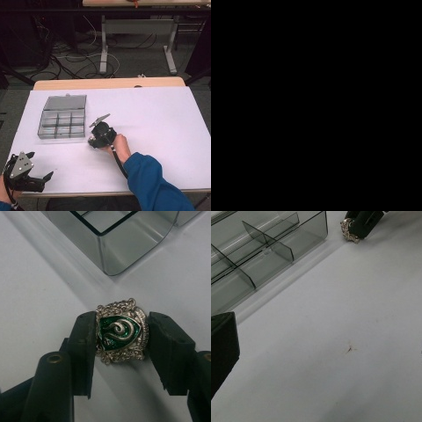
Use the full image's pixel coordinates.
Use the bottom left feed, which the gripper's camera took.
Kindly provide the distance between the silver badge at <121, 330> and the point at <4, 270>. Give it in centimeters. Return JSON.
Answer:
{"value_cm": 10.2}
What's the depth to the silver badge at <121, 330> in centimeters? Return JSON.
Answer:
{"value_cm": 9.1}
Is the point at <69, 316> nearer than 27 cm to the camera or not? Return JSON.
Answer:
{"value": true}
